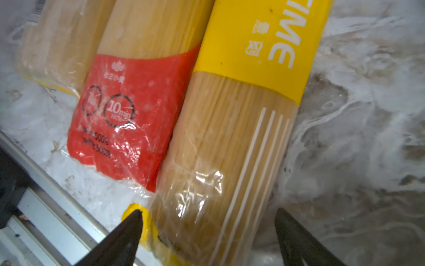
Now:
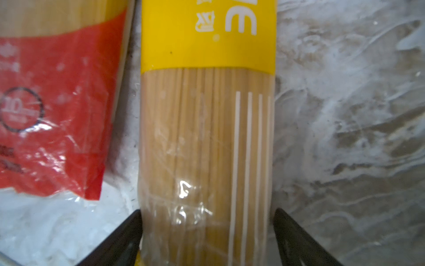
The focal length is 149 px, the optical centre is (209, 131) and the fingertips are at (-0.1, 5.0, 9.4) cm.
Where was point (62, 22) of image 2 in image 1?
[158, 49]
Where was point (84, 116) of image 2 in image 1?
[159, 123]
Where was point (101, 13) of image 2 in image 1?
[185, 46]
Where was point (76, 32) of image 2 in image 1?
[165, 58]
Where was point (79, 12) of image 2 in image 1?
[170, 44]
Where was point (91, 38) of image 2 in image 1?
[175, 64]
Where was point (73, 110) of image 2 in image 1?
[152, 117]
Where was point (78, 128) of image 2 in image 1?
[153, 131]
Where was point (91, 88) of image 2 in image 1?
[167, 102]
